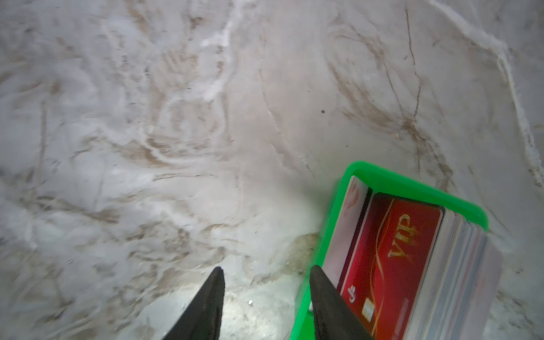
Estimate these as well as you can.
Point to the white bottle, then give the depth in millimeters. I don't see a white bottle.
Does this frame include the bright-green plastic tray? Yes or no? yes
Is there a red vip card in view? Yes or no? yes
